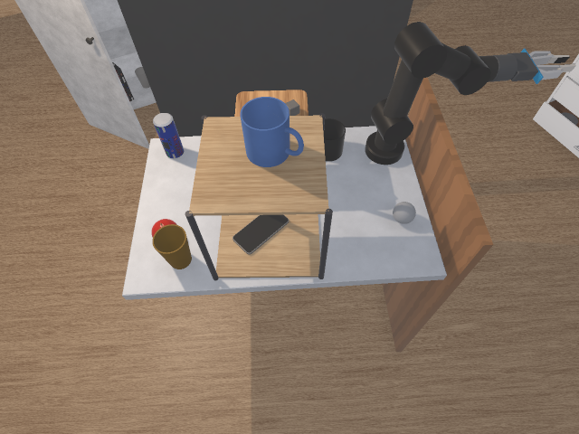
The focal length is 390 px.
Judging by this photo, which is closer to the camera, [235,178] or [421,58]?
[235,178]

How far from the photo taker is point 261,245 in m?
0.971

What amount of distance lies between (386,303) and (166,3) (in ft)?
4.250

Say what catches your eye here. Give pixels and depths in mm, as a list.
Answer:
- cup [170, 243]: 944 mm
- phone [259, 231]: 988 mm
- mug [271, 140]: 701 mm
- ball [403, 212]: 970 mm

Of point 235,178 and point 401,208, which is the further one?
point 401,208

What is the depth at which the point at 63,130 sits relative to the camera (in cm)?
218.6

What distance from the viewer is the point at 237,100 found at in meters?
0.957

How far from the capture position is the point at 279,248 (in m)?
0.971

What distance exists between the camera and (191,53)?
3.827ft

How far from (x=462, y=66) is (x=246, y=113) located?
1.838 ft

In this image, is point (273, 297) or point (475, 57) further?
point (273, 297)

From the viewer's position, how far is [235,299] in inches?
64.04

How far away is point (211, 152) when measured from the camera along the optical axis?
30.86 inches

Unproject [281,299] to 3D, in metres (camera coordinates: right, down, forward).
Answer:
(-0.032, 0.342, 1.623)

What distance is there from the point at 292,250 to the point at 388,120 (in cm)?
41.4

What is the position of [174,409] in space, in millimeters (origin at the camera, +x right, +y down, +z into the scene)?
(-413, 689, 1406)

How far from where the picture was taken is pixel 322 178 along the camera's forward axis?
0.742m

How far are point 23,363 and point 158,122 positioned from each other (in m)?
1.151
